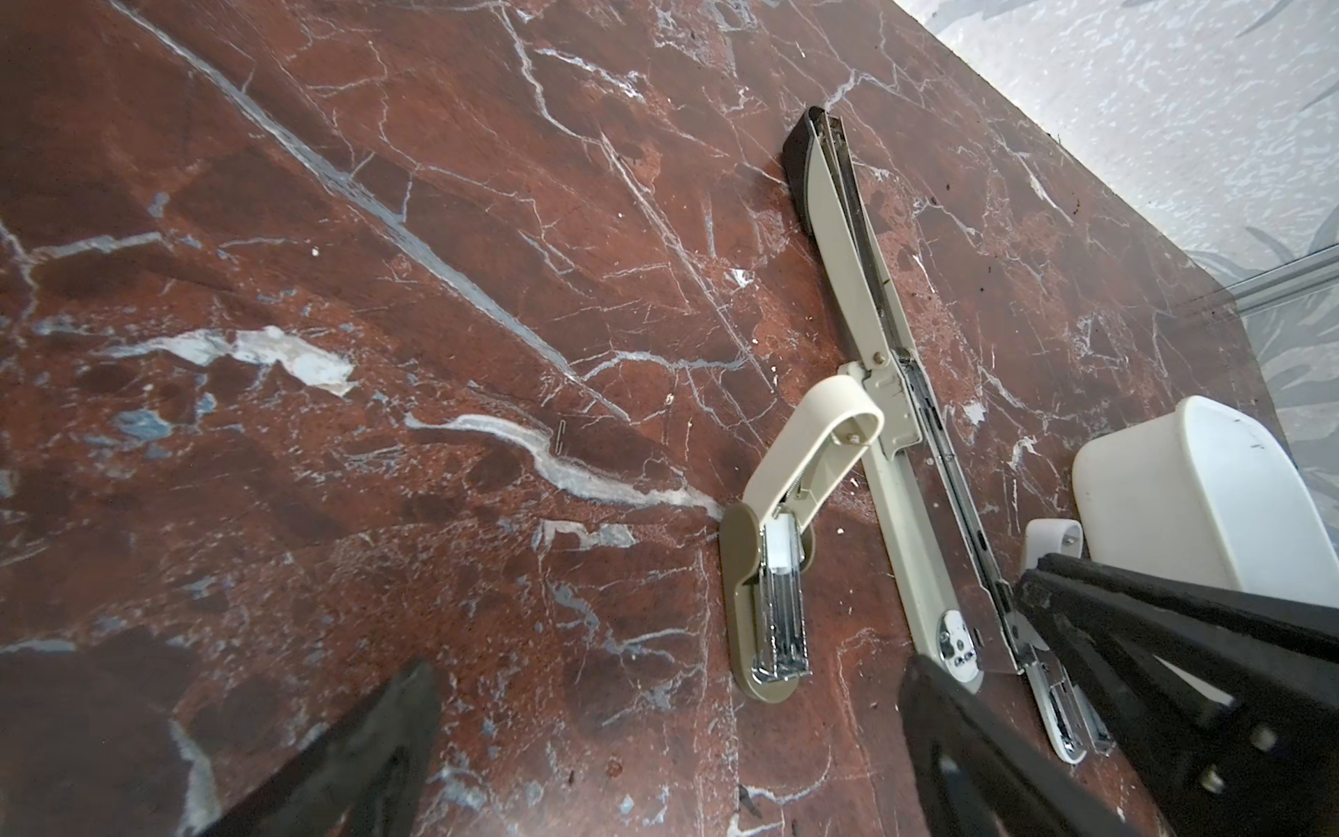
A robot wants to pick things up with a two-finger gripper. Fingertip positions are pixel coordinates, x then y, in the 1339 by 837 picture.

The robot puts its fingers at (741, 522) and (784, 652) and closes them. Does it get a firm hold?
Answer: No

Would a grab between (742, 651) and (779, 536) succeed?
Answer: No

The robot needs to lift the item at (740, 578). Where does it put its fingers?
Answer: [[799, 381], [836, 651]]

